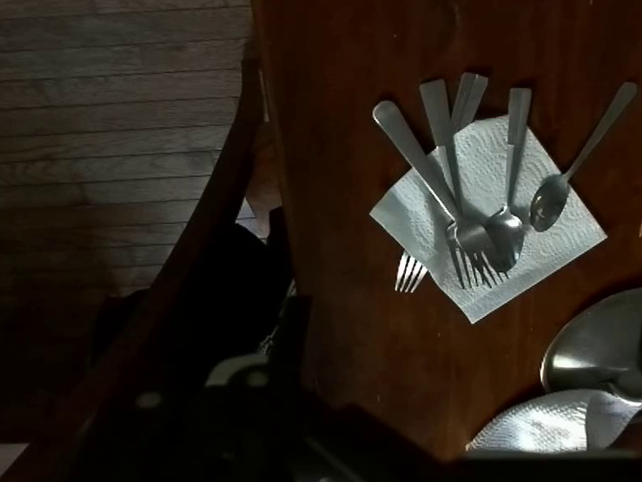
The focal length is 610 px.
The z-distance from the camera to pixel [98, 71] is 127.7 centimetres.
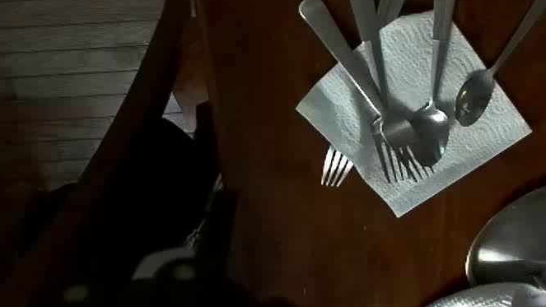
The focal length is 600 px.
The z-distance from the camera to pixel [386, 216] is 58.8 centimetres.
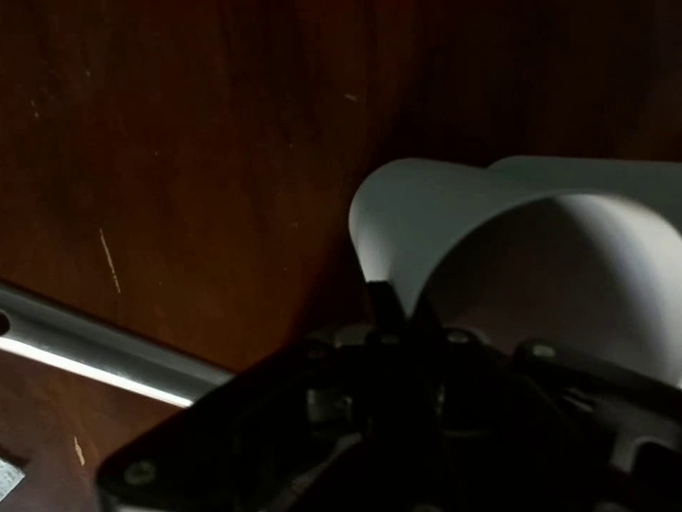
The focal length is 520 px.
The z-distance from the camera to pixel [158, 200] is 27.8 centimetres.
